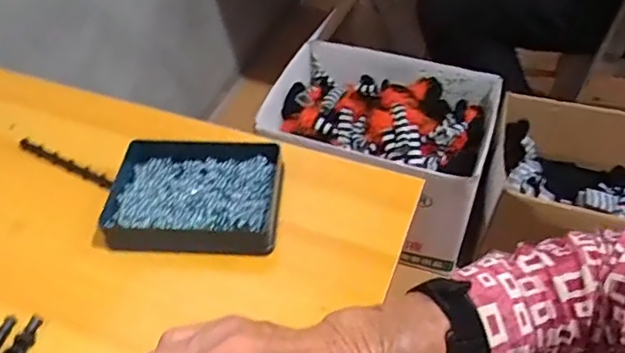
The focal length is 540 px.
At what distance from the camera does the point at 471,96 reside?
102.8 centimetres

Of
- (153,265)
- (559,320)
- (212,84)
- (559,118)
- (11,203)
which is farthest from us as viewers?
(212,84)

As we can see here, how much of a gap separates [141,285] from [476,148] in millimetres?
672

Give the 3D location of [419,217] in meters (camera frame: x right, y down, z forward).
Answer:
(0.184, 0.071, 0.919)

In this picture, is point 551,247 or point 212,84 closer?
point 551,247

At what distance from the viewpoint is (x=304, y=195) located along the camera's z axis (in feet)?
1.65

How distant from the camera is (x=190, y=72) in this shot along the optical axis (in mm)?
1181

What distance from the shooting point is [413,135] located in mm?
923

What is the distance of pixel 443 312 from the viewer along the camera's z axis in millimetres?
335

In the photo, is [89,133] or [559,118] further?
[559,118]

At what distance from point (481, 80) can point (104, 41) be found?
2.305 ft

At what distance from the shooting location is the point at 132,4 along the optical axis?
1.03 m

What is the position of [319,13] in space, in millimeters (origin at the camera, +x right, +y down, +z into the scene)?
(21, -494, 1643)

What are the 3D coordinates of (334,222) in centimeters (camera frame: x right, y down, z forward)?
(2.0, 4.1, 48.1)

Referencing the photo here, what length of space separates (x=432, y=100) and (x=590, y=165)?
0.34 m

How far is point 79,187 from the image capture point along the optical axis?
51.5 centimetres

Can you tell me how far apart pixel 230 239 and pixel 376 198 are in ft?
0.46

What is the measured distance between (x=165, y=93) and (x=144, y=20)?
6.16 inches

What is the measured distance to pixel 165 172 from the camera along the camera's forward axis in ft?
1.70

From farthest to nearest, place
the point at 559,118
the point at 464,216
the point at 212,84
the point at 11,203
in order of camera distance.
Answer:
the point at 212,84
the point at 559,118
the point at 464,216
the point at 11,203

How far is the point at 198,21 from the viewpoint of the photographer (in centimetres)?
115.8

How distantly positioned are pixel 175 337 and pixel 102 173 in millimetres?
265

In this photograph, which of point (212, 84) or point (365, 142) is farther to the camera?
point (212, 84)
